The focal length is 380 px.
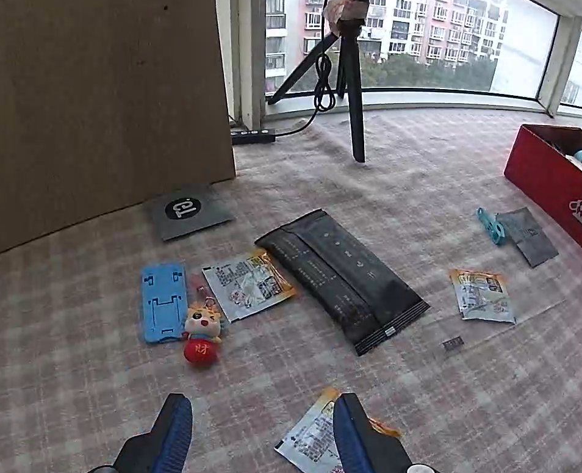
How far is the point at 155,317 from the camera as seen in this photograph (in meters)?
0.27

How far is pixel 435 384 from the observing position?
0.25 metres

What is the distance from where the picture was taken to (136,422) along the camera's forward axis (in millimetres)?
211

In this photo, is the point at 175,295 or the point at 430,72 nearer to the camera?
the point at 175,295

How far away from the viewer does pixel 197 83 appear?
14.24 inches

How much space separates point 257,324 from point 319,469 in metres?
0.12

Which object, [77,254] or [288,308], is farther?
[77,254]

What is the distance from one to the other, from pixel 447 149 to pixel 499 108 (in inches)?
15.31

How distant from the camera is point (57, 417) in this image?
0.20m

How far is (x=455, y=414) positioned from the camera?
0.23m

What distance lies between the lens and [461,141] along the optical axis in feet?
1.90

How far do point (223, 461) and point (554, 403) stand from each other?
269 millimetres

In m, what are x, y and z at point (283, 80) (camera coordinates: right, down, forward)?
(-0.009, -0.251, 0.567)

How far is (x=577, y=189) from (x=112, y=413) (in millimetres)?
566

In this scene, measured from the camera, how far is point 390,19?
0.57 metres

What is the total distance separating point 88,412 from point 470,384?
28.4 centimetres

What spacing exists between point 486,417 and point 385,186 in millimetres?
286

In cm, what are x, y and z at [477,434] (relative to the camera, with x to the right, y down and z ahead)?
(13.7, 13.3, 21.7)

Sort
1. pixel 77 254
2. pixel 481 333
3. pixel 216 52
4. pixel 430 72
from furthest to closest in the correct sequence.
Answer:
1. pixel 430 72
2. pixel 216 52
3. pixel 77 254
4. pixel 481 333

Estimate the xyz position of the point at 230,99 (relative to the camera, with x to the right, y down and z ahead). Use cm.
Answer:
(-8.3, -20.1, 51.4)

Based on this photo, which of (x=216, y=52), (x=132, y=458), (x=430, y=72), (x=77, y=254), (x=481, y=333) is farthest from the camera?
(x=430, y=72)

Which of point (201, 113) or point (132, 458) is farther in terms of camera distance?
point (201, 113)

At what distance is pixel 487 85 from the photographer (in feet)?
2.55
